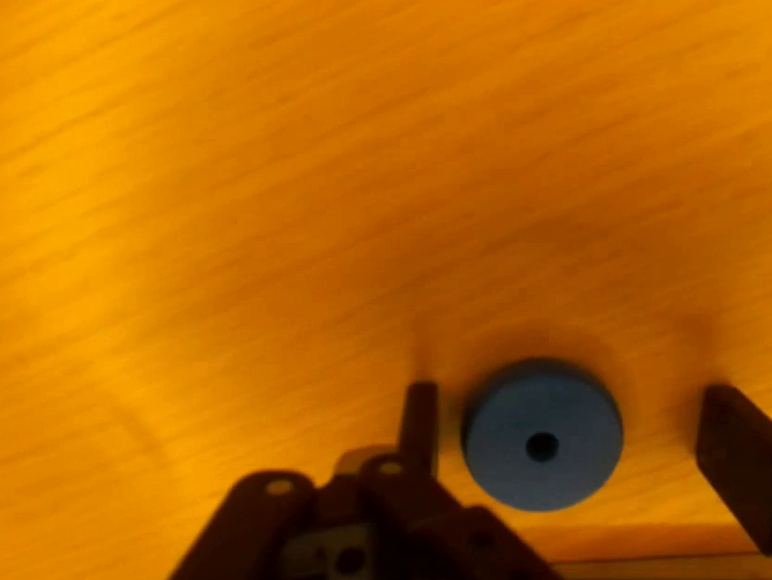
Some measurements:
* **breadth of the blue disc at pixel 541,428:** 1.5 inches
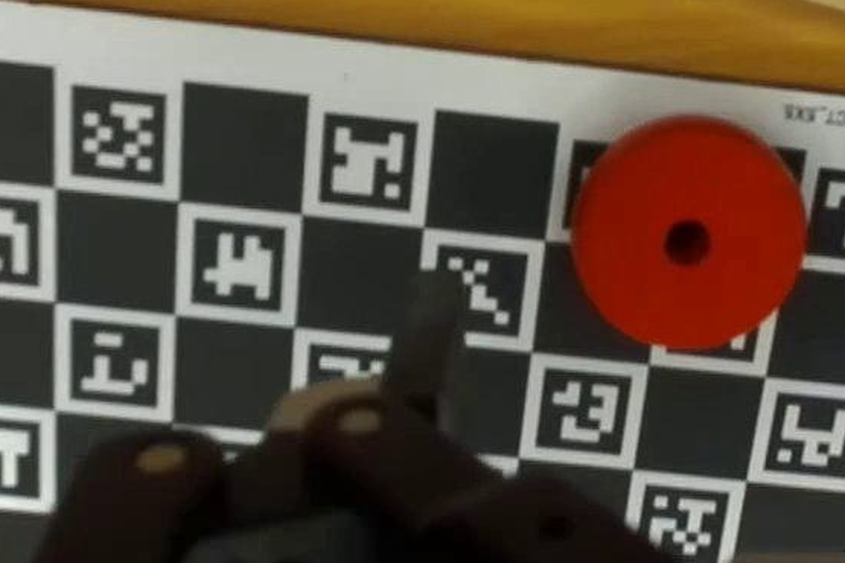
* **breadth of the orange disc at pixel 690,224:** 1.4 inches
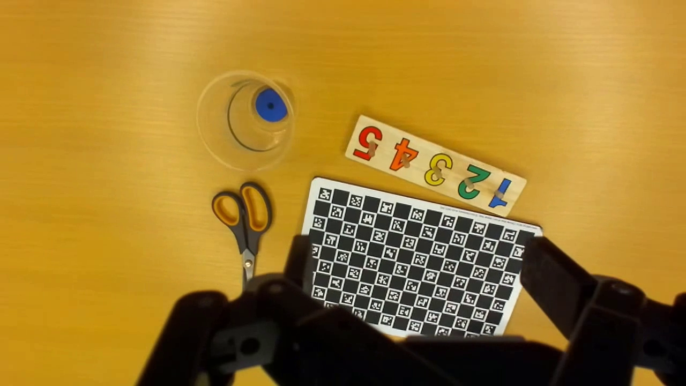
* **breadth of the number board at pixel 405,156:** 2.1 inches
